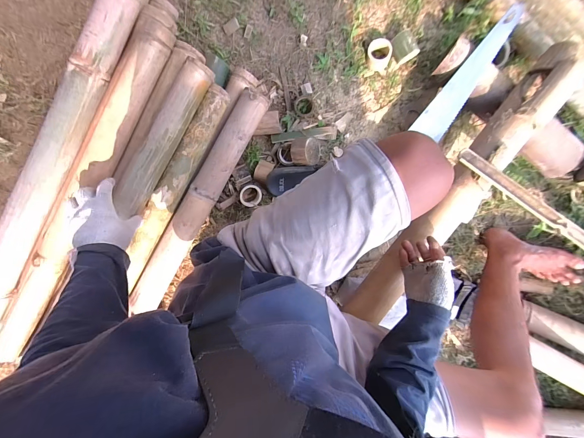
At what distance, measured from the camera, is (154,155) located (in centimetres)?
58.1

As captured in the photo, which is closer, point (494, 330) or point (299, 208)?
point (299, 208)

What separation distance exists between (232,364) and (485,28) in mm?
987

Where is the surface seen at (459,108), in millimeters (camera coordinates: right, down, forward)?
(411, -271, 670)

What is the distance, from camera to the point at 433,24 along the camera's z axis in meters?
0.76

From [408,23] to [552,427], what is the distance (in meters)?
1.13

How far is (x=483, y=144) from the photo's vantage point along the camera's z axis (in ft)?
2.07

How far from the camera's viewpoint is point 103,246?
0.47 m

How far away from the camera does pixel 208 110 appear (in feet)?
2.09

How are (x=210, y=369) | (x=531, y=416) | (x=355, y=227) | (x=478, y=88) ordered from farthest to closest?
1. (x=478, y=88)
2. (x=531, y=416)
3. (x=355, y=227)
4. (x=210, y=369)

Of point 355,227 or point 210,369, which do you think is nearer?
point 210,369

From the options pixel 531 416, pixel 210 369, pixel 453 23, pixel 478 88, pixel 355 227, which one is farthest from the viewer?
pixel 453 23

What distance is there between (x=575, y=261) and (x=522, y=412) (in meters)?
0.51

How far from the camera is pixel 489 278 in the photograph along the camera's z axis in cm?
68.5

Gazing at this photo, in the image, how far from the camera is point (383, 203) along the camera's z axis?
33.8 cm

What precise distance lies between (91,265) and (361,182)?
0.43 metres

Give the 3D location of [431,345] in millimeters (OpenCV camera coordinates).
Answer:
(233, 211, 456)

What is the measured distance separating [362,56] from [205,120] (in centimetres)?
46.5

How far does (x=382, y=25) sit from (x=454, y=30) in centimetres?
19.4

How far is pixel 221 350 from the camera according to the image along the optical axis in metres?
0.18

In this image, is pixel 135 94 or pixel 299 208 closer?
pixel 299 208

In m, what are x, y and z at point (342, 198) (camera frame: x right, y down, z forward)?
(0.067, -0.027, 0.362)

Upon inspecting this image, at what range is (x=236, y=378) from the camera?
0.16 m
